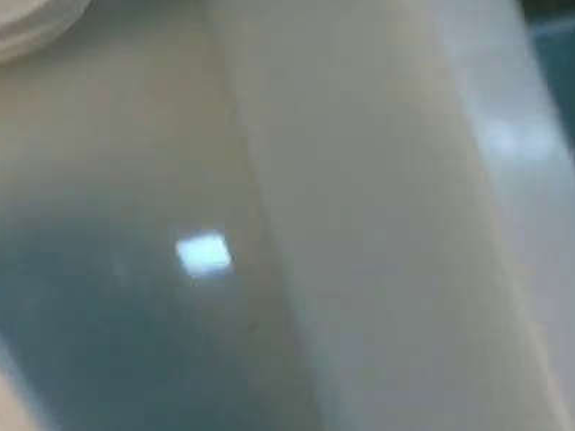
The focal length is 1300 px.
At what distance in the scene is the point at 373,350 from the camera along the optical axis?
0.312 meters

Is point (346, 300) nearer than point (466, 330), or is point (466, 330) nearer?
point (466, 330)

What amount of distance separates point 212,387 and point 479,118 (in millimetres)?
149

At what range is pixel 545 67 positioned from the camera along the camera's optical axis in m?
0.395

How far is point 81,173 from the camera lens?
0.368m

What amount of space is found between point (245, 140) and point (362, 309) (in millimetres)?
84

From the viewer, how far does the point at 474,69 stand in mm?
237

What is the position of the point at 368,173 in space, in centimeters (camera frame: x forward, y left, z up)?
(28.5, -1.8, 0.9)

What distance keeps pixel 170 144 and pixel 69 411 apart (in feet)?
0.268

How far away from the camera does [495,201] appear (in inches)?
9.09

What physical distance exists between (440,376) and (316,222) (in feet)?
0.247

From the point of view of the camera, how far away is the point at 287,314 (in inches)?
14.37

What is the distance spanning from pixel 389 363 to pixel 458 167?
3.06 inches

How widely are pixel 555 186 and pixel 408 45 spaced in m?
0.038

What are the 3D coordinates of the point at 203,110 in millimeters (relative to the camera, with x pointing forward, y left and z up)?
(378, 24, 31)

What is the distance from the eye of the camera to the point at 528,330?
227mm

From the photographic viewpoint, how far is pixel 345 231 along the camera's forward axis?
1.028 feet

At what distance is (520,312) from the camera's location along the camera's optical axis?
0.748 feet

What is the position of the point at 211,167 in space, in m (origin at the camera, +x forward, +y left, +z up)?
(0.374, 0.022, 0.014)
